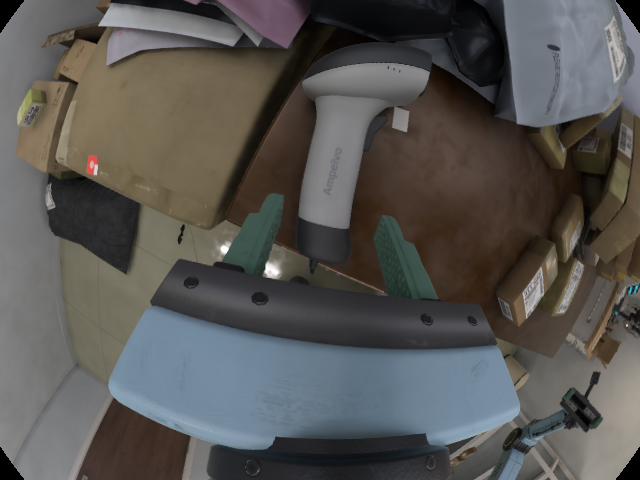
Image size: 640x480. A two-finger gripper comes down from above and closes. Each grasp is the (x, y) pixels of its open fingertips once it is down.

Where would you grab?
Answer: [[294, 147], [374, 159]]

